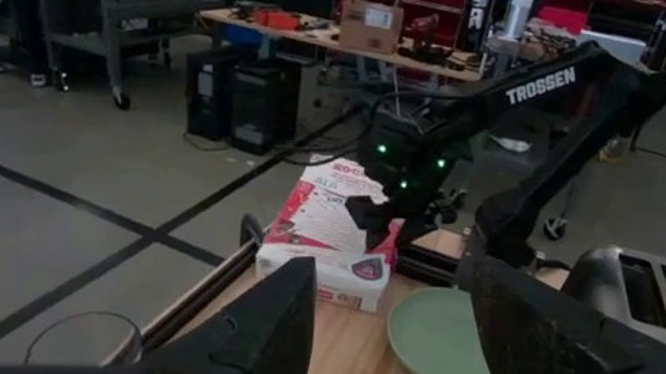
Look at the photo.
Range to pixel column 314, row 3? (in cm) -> 457.4
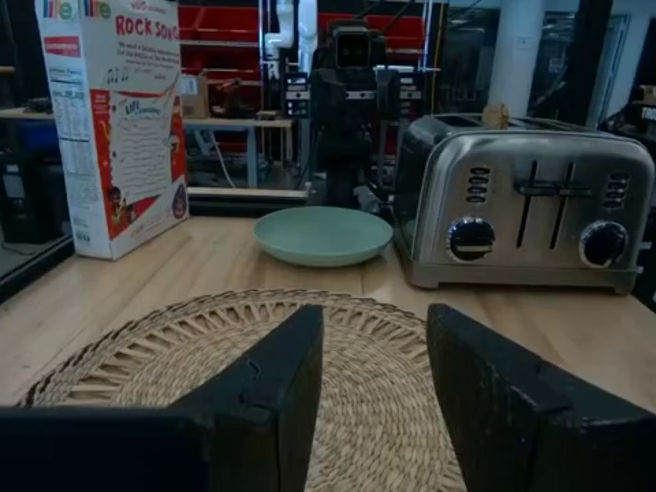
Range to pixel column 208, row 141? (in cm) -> 375.3
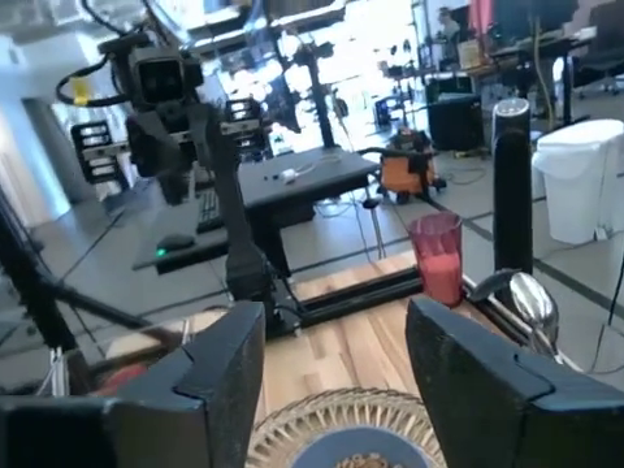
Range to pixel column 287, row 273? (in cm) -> 132.4
